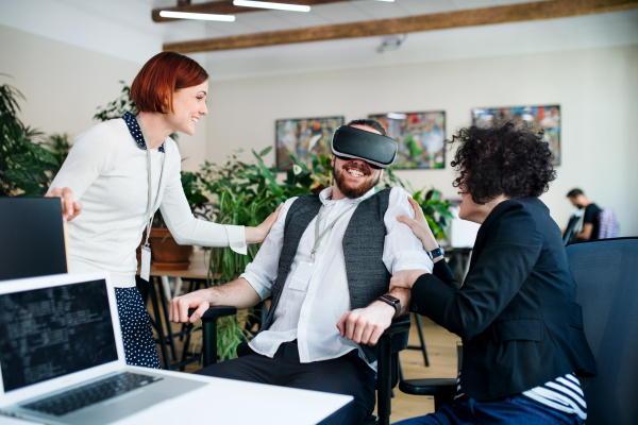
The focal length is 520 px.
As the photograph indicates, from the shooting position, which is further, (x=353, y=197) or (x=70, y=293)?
(x=353, y=197)

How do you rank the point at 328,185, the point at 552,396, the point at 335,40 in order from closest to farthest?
the point at 552,396 → the point at 328,185 → the point at 335,40

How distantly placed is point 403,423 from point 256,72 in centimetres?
804

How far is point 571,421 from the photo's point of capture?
112 centimetres

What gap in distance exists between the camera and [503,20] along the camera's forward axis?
6184 mm

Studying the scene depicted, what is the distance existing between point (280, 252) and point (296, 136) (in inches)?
257

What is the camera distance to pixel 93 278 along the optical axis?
95cm

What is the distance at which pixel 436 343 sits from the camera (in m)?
4.18

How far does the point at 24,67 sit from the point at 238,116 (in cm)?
377

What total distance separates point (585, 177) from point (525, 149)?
6468mm

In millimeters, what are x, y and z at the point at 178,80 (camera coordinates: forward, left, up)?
(1571, 426, 400)

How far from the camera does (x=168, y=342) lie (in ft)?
12.9

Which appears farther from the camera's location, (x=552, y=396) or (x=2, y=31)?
(x=2, y=31)

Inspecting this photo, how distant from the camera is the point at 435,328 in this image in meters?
4.72

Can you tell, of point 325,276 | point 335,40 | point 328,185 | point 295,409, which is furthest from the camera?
point 335,40

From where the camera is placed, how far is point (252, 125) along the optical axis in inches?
340

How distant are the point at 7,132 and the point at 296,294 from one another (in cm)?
409

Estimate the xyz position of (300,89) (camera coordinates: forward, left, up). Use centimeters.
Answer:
(831, 30, 197)

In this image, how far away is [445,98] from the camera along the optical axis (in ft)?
24.7

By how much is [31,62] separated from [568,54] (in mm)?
6578

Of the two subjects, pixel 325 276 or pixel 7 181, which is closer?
pixel 325 276

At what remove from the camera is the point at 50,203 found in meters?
1.00

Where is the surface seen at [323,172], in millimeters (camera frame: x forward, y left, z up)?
(2936, -27, 225)
